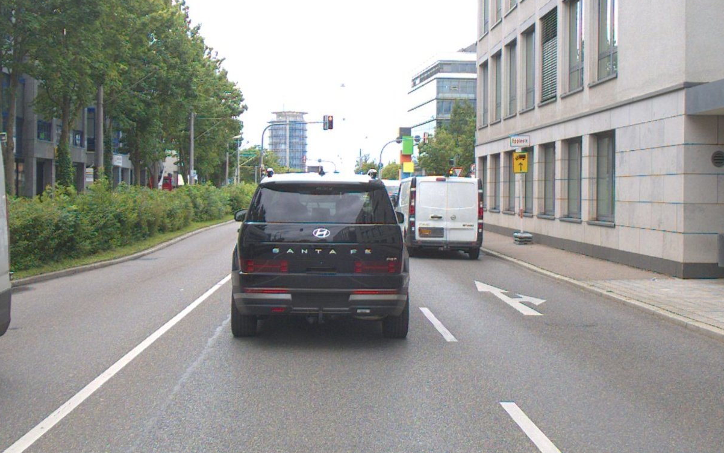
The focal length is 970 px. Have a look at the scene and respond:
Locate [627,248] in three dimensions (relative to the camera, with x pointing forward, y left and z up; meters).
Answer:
(20.73, -5.61, -0.43)

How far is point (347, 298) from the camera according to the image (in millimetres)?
9328

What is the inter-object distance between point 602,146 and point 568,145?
2.75 meters

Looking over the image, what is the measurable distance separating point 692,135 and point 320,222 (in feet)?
34.0

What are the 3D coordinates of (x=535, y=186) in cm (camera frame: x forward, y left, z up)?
(2924, -520, 115)

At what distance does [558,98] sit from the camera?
1043 inches

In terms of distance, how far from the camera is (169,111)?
195ft

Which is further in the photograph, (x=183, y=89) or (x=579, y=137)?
(x=183, y=89)

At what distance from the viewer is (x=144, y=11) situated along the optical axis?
1938 inches

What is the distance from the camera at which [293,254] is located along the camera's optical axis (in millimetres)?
9182

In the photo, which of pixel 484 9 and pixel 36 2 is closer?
pixel 36 2

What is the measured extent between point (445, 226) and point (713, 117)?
7.55m

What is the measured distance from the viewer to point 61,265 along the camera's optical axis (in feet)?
64.7

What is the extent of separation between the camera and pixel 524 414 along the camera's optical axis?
23.2 feet

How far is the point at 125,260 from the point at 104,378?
1505 centimetres

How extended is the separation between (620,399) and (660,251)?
38.5 feet

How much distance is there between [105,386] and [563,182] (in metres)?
20.0

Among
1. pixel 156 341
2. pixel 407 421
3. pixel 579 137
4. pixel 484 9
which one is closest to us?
pixel 407 421

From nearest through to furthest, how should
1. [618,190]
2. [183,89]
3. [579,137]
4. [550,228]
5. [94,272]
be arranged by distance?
[94,272]
[618,190]
[579,137]
[550,228]
[183,89]

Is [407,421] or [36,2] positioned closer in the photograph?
[407,421]

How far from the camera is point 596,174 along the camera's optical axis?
23.5 m

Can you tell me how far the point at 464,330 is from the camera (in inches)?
440

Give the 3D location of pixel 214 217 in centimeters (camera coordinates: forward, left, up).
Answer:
(4826, 733, 44)
